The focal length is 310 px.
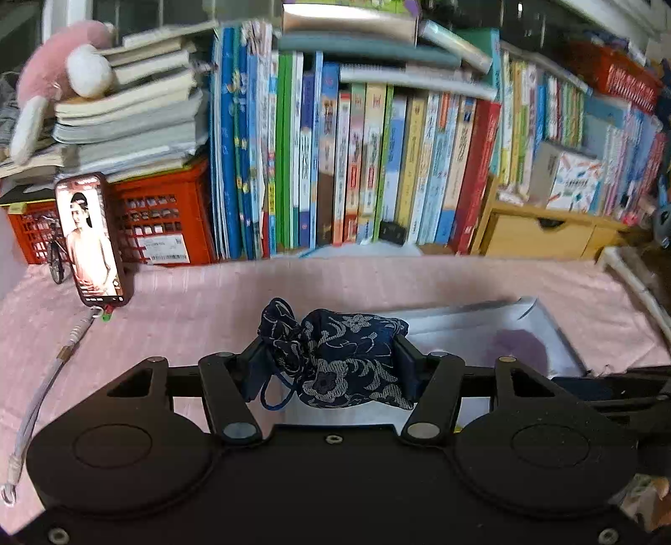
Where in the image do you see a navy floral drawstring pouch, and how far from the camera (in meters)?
[336,356], 0.128 meters

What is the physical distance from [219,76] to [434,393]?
1.122 feet

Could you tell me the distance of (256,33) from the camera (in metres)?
0.251

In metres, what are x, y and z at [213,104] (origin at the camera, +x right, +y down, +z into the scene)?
(-0.132, -0.175, 0.294)

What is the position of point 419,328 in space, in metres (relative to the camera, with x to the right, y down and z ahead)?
(0.088, 0.066, 0.310)

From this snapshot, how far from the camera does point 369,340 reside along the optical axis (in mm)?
133

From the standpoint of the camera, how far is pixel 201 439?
0.173 ft

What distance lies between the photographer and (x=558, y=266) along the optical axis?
43.3 cm

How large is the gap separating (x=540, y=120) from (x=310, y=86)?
0.365 metres

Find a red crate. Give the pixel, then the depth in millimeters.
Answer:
(168, 218), 344 millimeters

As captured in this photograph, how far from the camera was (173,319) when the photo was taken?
1.025 feet

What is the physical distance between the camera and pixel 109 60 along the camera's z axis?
23.5 centimetres

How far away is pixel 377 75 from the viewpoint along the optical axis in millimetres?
313

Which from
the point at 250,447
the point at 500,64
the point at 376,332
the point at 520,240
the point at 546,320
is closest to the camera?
the point at 250,447

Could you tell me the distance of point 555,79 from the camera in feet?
1.115

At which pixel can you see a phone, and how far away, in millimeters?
(92, 239), 284 millimeters

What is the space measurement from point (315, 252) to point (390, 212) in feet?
0.408

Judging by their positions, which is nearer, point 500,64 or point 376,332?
point 376,332

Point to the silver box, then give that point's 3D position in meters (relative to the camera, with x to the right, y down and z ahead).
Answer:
(541, 331), at (0.242, 0.079, 0.301)

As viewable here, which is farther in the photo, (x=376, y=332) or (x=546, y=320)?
(x=546, y=320)

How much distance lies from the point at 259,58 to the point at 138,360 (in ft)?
1.108

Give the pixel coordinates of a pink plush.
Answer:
(55, 76)
